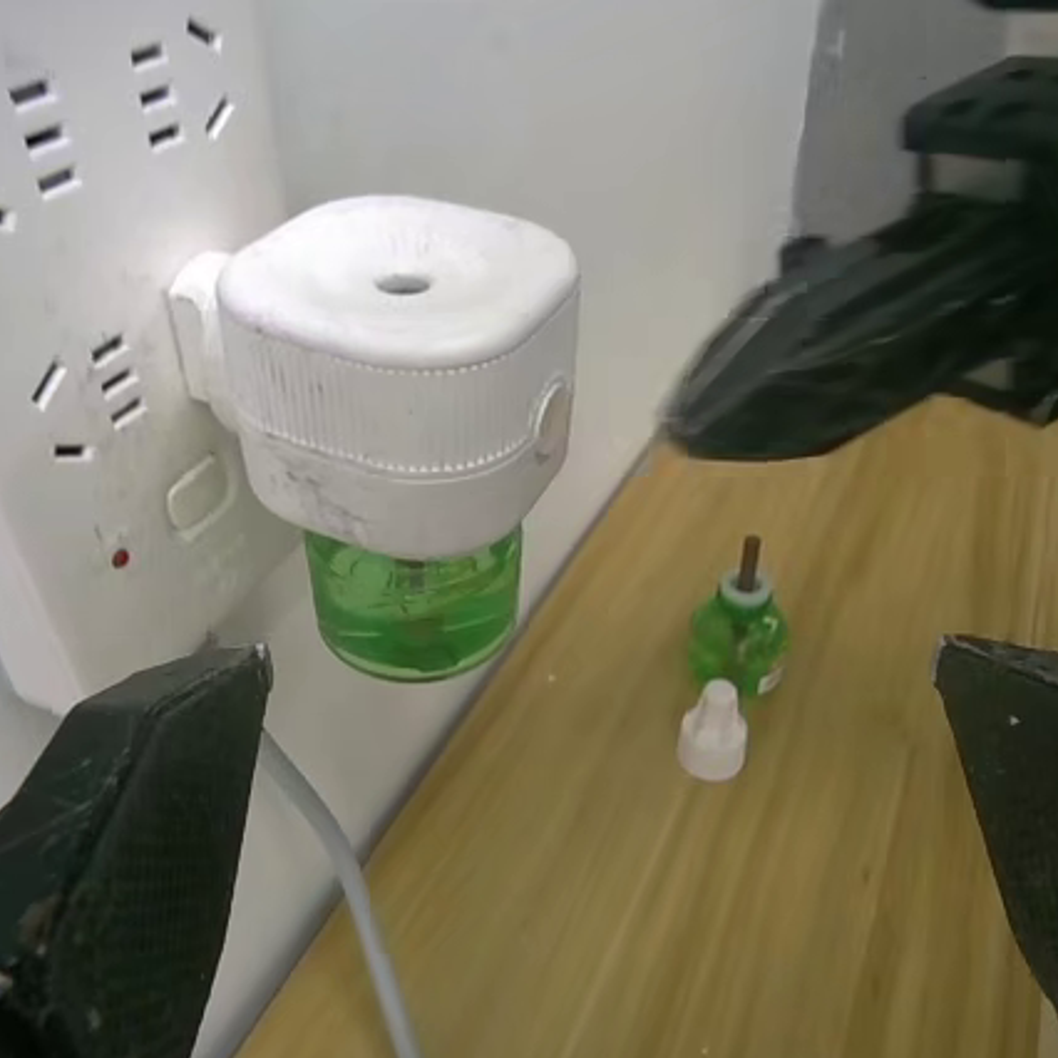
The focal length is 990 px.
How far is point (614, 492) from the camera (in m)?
0.558
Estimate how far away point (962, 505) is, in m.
0.522
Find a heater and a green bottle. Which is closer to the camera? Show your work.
Heater: pixel (398, 336), depth ~ 15.1 cm
Green bottle: pixel (408, 597), depth ~ 18.9 cm
Depths: 15.1 < 18.9
Closer: heater
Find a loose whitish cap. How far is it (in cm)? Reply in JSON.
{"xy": [714, 736], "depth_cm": 38.8}
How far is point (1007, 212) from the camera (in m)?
0.177
